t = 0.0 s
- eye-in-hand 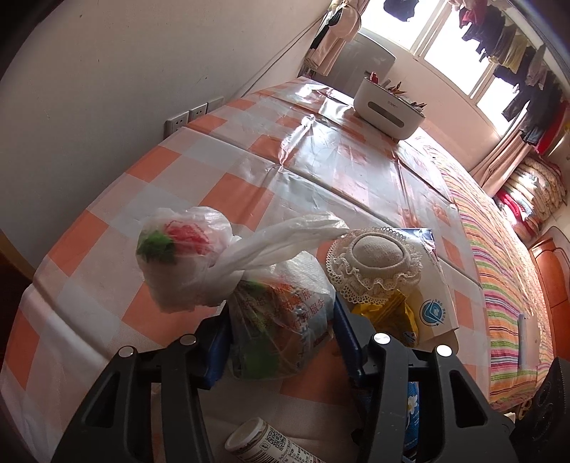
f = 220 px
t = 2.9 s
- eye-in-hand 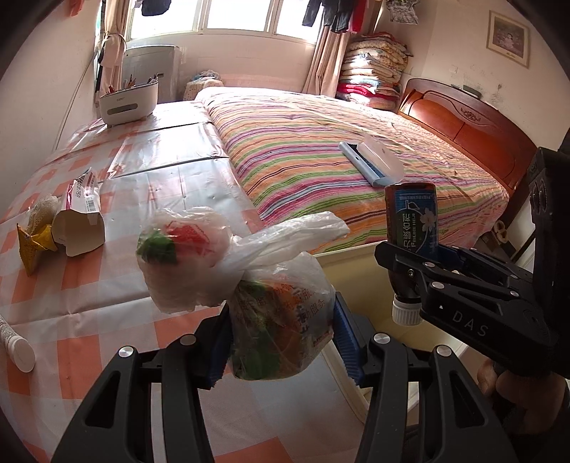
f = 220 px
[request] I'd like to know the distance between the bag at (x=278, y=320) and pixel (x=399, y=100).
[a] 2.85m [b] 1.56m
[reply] [a] 2.85m
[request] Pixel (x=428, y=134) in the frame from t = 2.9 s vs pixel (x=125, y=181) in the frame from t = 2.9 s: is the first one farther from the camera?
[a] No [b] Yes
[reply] [b] Yes
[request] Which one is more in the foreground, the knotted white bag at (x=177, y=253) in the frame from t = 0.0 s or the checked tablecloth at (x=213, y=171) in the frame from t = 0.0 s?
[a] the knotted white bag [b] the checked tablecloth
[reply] [a] the knotted white bag
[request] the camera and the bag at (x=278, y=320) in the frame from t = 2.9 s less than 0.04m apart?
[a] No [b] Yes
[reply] [a] No
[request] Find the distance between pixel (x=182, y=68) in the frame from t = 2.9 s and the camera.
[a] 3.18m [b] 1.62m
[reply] [b] 1.62m
